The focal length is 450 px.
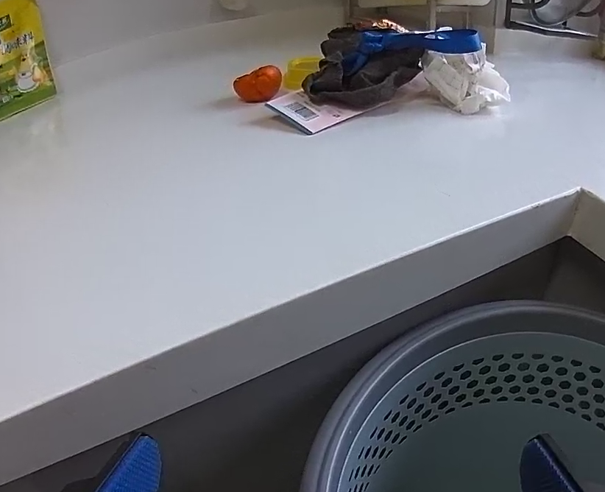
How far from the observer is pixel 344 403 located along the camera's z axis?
211 millimetres

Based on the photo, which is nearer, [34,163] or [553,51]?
[34,163]

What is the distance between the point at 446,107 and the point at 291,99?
131 mm

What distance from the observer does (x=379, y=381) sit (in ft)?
0.722

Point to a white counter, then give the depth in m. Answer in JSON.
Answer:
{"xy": [120, 229], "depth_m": 0.231}

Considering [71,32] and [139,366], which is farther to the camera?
[71,32]

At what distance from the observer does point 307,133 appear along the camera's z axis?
1.036 feet

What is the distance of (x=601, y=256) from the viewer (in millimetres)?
244

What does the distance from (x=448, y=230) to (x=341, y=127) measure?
14.3 centimetres

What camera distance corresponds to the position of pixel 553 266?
0.982 ft

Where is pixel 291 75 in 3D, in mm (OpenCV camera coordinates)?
(-13, -164, 413)

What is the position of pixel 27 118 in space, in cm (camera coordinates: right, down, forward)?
(-34.9, -17.2, 48.2)

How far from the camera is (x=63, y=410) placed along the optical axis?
0.147 metres

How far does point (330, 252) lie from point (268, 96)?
228 mm

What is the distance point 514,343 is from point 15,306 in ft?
0.943

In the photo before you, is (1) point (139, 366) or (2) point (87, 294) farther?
(2) point (87, 294)

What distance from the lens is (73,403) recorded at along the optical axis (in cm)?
14.8

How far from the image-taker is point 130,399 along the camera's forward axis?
16.1 cm
